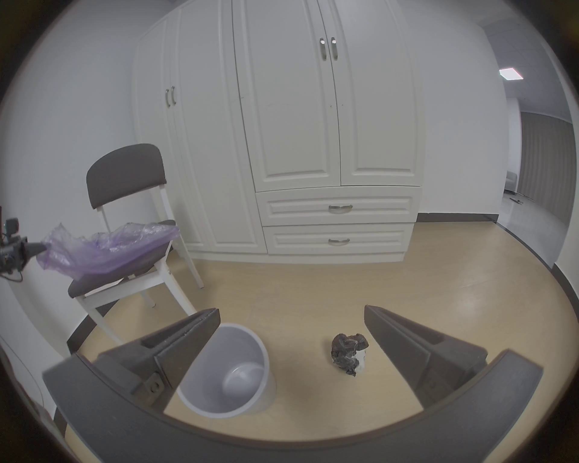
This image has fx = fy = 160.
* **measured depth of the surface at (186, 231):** 0.937 meters.
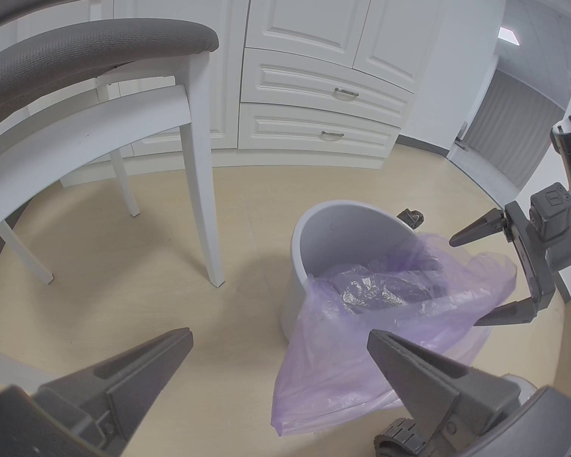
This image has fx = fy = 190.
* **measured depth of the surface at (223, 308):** 0.380 meters.
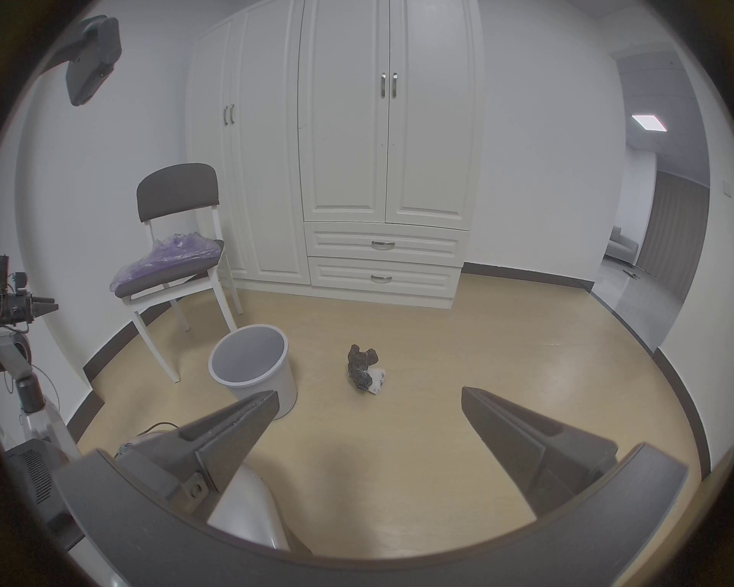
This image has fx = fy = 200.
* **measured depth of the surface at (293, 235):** 0.971 meters.
